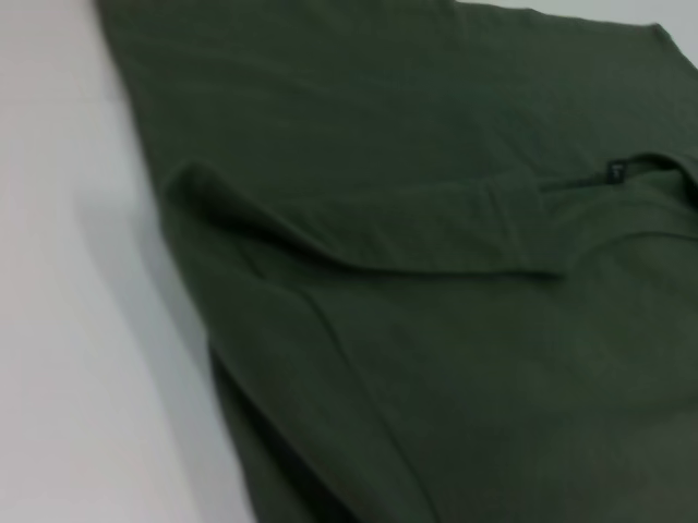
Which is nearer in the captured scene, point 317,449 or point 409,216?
point 317,449

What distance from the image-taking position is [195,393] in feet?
0.77

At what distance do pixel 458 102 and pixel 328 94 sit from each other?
0.09m

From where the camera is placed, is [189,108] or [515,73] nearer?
[189,108]

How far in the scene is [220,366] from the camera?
0.807 ft

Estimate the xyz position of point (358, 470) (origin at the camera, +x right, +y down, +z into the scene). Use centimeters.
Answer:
(0.6, 7.1, 23.0)

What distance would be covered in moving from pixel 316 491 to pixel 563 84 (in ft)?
1.26

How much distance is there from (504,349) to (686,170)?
23.8cm

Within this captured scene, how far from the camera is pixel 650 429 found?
286 mm

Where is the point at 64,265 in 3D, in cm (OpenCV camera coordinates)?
(-10.5, 0.0, 25.5)

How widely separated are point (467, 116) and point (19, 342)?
0.30 m

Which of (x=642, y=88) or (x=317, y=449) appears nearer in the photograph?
(x=317, y=449)

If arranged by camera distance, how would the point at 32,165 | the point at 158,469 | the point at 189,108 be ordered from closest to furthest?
the point at 158,469, the point at 32,165, the point at 189,108

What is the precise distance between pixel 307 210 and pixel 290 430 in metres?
0.12

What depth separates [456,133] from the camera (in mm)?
407

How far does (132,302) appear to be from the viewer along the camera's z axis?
253 mm

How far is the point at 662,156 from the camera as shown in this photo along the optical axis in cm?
44.8

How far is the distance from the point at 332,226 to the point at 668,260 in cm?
20.1

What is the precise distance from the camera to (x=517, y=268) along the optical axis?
1.091 ft

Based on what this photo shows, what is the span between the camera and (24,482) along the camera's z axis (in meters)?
0.20

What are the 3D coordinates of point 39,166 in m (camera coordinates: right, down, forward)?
(-0.129, -0.042, 0.287)

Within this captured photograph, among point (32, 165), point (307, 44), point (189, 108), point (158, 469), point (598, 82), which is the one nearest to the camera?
point (158, 469)

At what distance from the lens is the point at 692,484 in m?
0.27
